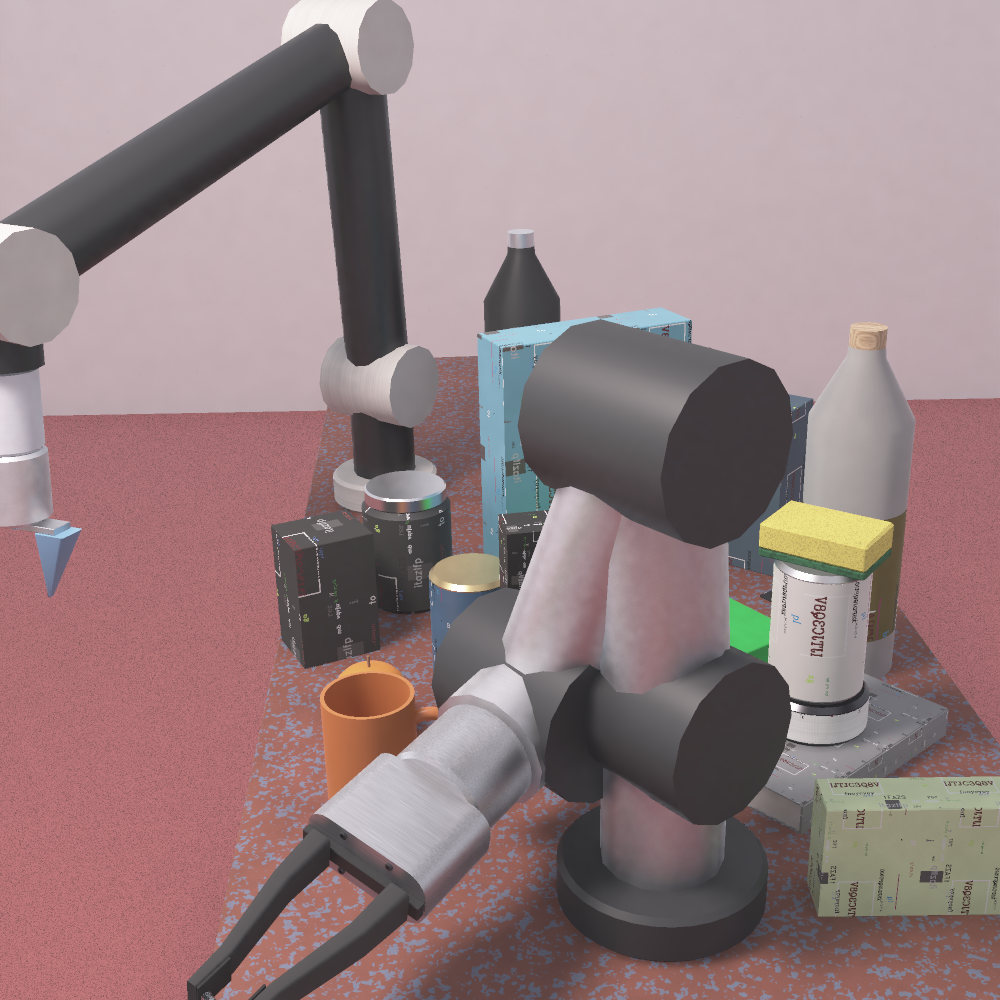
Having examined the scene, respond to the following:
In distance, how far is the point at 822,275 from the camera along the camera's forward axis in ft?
12.760

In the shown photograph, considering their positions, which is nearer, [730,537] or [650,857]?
[730,537]

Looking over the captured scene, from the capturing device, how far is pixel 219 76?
12.135 ft

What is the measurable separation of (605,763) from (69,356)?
136.76 inches

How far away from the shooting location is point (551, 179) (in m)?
3.794

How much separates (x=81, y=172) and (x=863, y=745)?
80.8cm

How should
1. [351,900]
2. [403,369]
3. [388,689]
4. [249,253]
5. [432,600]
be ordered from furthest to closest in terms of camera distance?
[249,253] → [403,369] → [432,600] → [388,689] → [351,900]

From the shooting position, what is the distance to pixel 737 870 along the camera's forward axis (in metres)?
0.898

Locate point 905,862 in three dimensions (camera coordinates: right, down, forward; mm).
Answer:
(267, 239, 888)

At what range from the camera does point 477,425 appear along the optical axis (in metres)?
1.857

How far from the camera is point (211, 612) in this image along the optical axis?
9.285 feet

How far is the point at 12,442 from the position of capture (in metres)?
1.121

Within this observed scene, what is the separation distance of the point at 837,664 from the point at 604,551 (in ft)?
1.037

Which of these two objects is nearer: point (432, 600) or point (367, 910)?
point (367, 910)

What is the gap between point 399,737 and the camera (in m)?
0.965

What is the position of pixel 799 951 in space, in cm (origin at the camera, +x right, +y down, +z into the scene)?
(19.4, 29.3, 87.5)

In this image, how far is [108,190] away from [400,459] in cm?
52.2
